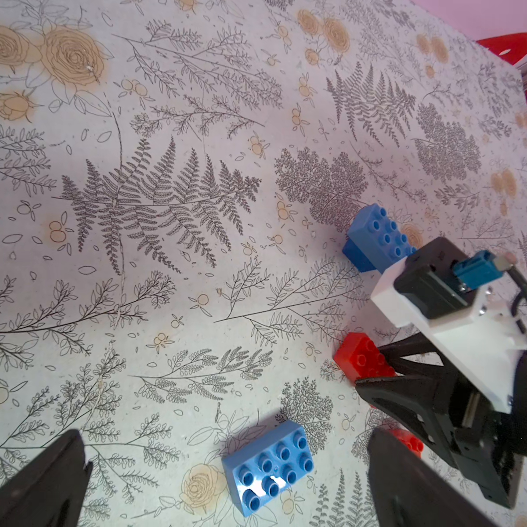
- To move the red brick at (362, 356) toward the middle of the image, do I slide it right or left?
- left
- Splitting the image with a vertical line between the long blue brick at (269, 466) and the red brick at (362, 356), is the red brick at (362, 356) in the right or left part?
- right
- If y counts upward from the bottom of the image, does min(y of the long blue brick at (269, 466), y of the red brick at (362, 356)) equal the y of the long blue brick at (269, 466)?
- yes
